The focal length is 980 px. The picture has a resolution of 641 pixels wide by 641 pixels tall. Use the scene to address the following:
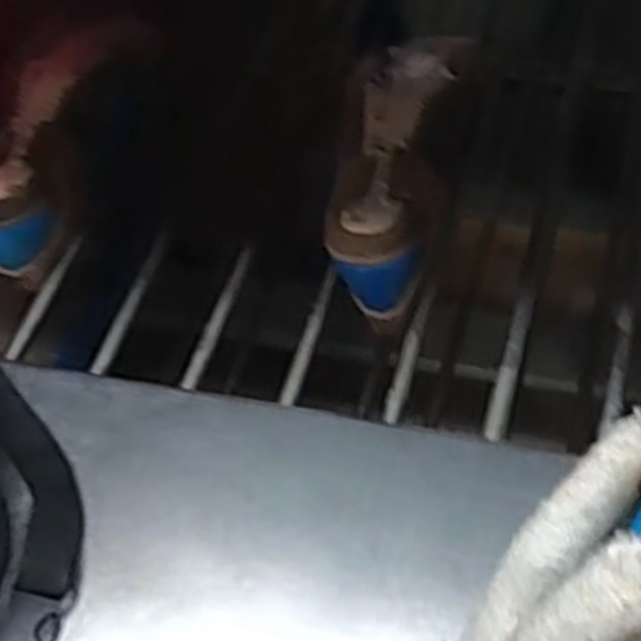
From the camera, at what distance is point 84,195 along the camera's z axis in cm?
73.3

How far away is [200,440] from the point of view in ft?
1.810

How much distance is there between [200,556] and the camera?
506mm

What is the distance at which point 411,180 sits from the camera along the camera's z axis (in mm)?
619

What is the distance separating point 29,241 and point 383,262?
0.256m

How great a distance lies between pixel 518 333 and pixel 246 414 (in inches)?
6.87

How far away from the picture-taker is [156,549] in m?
0.513

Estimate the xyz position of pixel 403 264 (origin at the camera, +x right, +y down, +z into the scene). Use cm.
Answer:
(5.3, -3.5, 60.8)

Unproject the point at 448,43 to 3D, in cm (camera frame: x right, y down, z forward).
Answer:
(9.4, -20.0, 69.9)

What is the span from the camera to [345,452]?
0.526 m

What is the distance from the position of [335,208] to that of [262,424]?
5.92 inches

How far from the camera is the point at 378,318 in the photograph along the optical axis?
0.620 m

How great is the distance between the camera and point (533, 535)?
0.280 meters

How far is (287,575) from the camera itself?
49.1cm

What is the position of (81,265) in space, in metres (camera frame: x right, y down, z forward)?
(-0.169, -0.040, 0.732)
